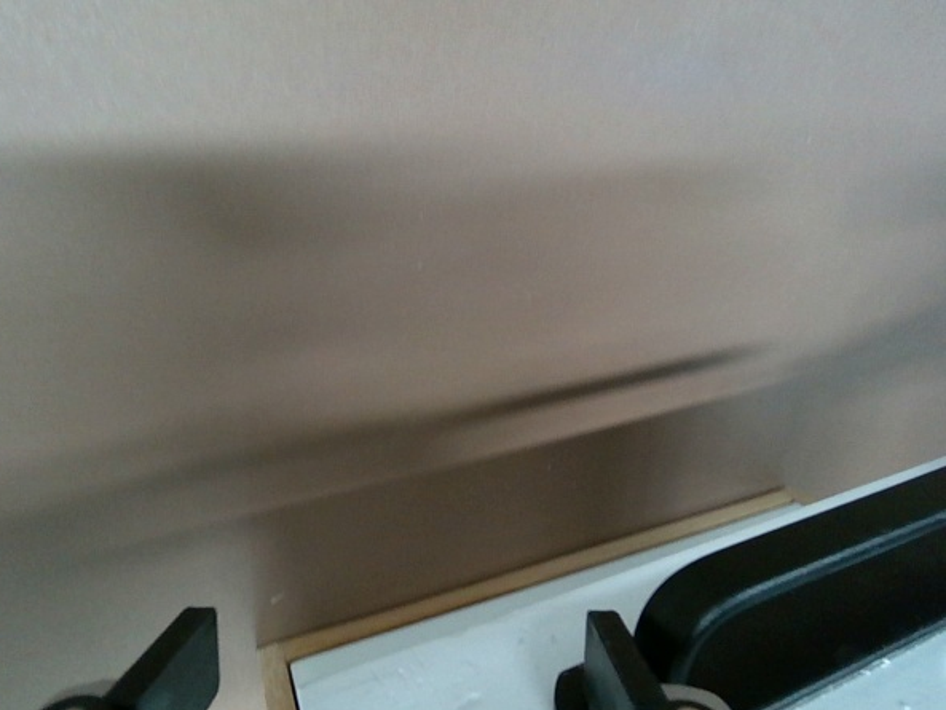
- How far in front of the tool tip does the handle at x=817, y=584 sit along the gripper's pointing direction, ignoring sideways offset?
- 0.6 in
- How far must the arm move sideways so the gripper is aligned with the handle at x=817, y=584?
A. right by 4.7 in B. left by 4.7 in
- A. right by 4.7 in
